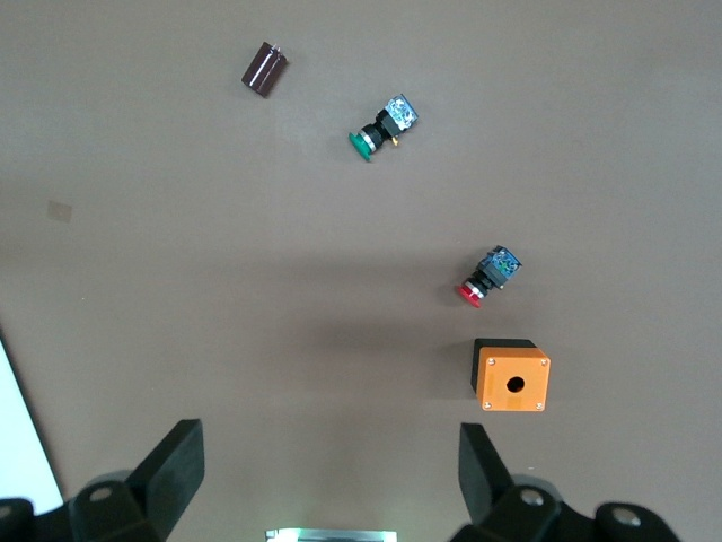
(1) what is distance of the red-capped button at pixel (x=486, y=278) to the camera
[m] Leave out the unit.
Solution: 0.540
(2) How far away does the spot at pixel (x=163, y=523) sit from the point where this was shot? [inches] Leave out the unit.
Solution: 4.9
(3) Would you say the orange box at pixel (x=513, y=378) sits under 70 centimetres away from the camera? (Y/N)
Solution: Y
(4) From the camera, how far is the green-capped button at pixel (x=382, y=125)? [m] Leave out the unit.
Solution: 0.501
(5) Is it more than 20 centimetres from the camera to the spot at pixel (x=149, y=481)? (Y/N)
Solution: N
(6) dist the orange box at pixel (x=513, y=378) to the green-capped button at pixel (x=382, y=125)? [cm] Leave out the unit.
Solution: 34.5
